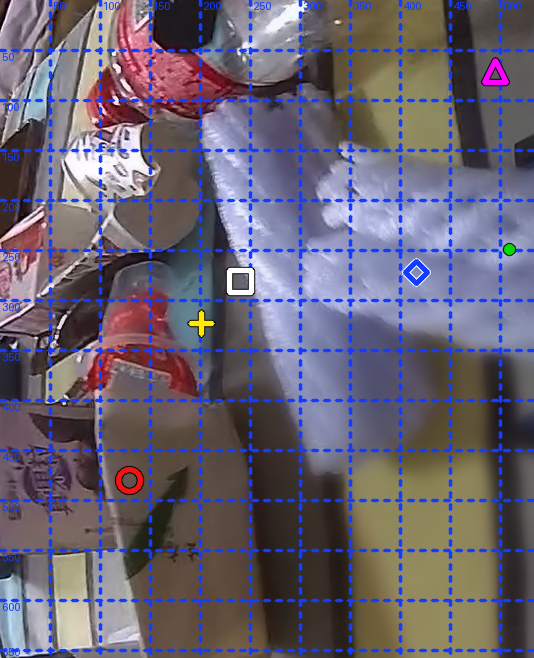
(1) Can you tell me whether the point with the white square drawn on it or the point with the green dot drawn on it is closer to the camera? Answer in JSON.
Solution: {"result": "point with the green dot drawn on it"}
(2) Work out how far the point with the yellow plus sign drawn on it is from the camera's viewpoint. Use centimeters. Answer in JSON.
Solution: {"result_cm": 21.8}
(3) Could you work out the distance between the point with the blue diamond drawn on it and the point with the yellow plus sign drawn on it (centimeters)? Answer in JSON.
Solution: {"result_cm": 11.7}
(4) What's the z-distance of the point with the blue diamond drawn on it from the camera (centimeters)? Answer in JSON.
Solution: {"result_cm": 11.4}
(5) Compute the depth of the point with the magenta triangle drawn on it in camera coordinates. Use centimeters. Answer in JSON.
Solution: {"result_cm": 14.0}
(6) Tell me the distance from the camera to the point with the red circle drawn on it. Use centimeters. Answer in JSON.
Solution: {"result_cm": 16.1}
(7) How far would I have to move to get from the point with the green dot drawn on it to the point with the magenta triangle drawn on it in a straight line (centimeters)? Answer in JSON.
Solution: {"result_cm": 6.8}
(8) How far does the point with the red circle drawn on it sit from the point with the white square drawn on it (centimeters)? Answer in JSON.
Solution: {"result_cm": 7.8}
